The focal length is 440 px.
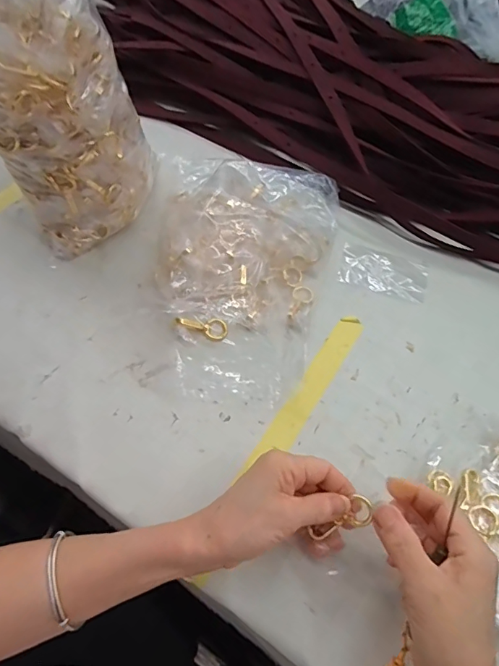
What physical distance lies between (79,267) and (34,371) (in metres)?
0.118

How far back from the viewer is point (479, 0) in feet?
1.722

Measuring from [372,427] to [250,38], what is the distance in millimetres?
482

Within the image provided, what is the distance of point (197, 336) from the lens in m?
0.413

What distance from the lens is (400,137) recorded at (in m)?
0.510

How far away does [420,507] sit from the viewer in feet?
0.977

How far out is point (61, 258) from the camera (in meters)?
0.452

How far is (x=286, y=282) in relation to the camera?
1.465 ft

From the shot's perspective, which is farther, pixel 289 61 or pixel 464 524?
pixel 289 61

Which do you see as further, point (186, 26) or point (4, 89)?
point (186, 26)

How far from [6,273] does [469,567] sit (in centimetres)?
46.0

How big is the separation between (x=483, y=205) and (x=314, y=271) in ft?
0.708

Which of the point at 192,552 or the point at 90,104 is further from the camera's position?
the point at 90,104

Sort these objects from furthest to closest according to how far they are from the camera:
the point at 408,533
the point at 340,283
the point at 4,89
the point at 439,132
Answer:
the point at 439,132 > the point at 340,283 > the point at 4,89 > the point at 408,533

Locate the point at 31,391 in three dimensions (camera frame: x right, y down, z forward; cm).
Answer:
(-18.8, 5.0, 38.1)

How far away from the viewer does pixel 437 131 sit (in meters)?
0.507

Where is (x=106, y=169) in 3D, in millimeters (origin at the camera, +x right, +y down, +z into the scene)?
(-128, -147, 397)

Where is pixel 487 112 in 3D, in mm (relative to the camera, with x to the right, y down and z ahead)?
(270, -249, 501)

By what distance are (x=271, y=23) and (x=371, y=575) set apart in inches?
23.59

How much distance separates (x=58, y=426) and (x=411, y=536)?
282 mm

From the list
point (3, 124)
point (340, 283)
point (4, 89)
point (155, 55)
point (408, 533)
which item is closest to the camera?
point (408, 533)

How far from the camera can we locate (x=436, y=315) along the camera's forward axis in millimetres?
441

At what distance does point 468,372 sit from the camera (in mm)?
416
